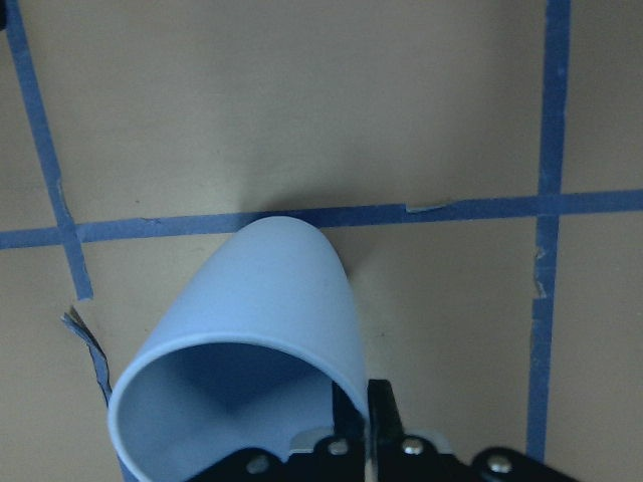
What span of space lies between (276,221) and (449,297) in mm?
93

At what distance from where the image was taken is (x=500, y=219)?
0.216 m

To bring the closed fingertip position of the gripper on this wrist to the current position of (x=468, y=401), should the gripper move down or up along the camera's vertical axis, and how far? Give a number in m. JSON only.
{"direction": "down", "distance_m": 0.027}

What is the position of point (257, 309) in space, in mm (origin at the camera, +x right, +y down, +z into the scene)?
(-19, 19, 131)

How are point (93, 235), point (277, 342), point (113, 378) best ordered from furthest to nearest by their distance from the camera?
point (113, 378), point (93, 235), point (277, 342)

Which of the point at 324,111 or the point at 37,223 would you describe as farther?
the point at 37,223

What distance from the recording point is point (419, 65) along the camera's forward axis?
0.659 feet

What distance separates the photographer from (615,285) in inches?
8.65

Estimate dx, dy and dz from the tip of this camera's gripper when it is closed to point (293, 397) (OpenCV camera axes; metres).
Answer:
(-0.024, 0.003, 0.022)

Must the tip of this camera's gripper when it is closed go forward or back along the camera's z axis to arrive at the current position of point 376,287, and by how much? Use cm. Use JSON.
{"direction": "forward", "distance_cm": 7.4}

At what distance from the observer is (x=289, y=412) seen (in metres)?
0.176

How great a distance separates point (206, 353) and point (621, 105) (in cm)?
19.9

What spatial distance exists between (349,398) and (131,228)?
0.155m

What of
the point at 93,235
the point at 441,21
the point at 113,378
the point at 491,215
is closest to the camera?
the point at 441,21

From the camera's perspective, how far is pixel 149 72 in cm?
21.5

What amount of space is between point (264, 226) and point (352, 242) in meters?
0.046

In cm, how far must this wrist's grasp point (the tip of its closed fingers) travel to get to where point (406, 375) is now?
9.3

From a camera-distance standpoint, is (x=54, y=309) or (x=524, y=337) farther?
(x=54, y=309)

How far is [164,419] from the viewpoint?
0.148 m

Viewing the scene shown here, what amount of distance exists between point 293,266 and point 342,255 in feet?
0.238

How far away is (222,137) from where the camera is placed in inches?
8.67

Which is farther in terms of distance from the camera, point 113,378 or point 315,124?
point 113,378

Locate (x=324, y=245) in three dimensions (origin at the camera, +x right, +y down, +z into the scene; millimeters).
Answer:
(0, 1, 207)

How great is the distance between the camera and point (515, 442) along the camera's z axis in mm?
252

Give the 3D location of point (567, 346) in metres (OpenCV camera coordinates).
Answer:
(0.121, 0.052, 0.232)

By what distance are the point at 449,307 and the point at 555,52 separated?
12.3 cm

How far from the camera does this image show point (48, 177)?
9.32 inches
